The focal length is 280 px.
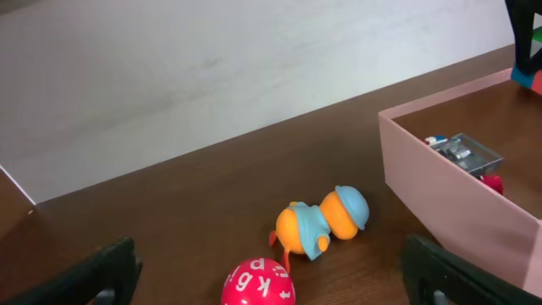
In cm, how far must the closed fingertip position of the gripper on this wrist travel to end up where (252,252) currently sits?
24.2

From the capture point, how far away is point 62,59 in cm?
52.4

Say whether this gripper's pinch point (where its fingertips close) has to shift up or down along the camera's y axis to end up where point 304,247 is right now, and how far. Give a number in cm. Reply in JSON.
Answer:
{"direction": "down", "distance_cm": 6.0}

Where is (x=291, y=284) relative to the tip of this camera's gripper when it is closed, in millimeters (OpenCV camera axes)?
(17, 76, 134)

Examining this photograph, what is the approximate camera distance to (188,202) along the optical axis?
0.45m

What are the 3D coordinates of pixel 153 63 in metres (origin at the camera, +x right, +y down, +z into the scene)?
(-0.236, -0.178, 0.544)

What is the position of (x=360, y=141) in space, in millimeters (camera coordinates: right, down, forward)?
(145, -19, 454)

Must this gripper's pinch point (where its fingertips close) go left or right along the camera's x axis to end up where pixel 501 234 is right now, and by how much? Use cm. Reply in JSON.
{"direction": "right", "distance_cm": 15.1}

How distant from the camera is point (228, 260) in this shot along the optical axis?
0.32 metres

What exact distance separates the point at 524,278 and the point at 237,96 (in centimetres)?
51.9

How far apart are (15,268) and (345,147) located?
57.3 centimetres

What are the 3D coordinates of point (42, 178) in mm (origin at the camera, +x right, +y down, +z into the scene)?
(-527, 57, 624)

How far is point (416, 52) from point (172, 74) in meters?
0.52

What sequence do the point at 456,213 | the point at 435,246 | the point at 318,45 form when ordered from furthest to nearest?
the point at 318,45 > the point at 456,213 > the point at 435,246

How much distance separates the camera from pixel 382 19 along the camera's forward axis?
551mm

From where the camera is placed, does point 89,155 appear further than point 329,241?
Yes

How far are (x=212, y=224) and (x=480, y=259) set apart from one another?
0.30 metres

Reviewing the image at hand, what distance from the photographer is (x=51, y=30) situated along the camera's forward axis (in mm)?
503

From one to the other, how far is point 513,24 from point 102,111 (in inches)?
25.94

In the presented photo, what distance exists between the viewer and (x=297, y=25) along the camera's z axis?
54.1 cm

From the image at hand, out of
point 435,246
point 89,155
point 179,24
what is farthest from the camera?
point 89,155

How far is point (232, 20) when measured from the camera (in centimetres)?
52.6

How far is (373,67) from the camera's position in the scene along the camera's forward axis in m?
0.59

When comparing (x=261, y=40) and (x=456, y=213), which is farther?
(x=261, y=40)

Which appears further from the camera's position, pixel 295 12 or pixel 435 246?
pixel 295 12

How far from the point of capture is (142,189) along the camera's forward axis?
54.7 centimetres

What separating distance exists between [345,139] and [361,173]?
0.10 meters
